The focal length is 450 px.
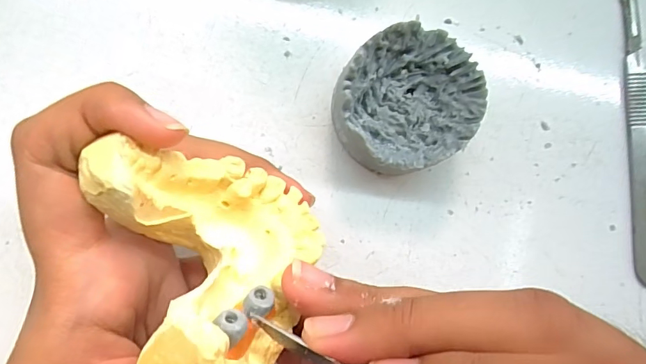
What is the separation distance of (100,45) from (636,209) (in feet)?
0.756

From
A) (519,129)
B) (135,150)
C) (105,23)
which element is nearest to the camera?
(135,150)

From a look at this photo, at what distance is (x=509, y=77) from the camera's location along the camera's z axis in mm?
189

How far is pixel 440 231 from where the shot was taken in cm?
18.5

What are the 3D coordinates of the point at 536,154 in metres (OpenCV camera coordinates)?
(0.091, -0.012, 0.191)

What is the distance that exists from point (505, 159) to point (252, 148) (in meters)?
0.105

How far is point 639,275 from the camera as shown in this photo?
196mm

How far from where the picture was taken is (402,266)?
183mm

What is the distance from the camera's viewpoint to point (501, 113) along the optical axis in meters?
0.189

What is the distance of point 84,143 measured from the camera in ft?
0.353

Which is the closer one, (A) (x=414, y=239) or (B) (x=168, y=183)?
(B) (x=168, y=183)

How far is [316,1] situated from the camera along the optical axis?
18.0cm

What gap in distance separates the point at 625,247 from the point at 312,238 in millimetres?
150

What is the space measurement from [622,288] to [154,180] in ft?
0.642

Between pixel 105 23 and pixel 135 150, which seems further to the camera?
pixel 105 23

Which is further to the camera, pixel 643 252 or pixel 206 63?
pixel 643 252

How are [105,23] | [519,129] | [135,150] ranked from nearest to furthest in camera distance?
[135,150], [105,23], [519,129]

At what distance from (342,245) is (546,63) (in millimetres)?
116

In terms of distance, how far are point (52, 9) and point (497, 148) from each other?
0.182m

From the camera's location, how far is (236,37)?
0.573ft

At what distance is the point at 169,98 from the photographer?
0.564 ft

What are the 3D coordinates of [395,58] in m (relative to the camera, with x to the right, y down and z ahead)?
(0.027, -0.046, 0.167)

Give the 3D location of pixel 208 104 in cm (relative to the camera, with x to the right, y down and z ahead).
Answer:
(-4.4, -3.0, 17.4)
